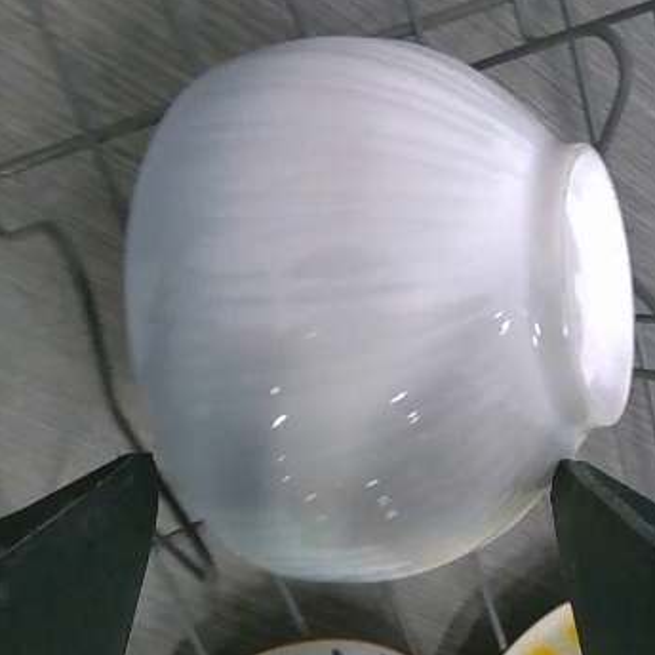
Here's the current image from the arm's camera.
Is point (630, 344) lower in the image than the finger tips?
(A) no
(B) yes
A
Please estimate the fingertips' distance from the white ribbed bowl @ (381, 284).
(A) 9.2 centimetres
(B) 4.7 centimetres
B
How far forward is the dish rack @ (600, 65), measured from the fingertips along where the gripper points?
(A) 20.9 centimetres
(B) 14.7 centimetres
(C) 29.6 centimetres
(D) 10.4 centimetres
B
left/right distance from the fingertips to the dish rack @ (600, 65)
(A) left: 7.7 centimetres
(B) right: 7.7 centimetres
B
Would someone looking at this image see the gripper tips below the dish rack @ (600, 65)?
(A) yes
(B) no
A
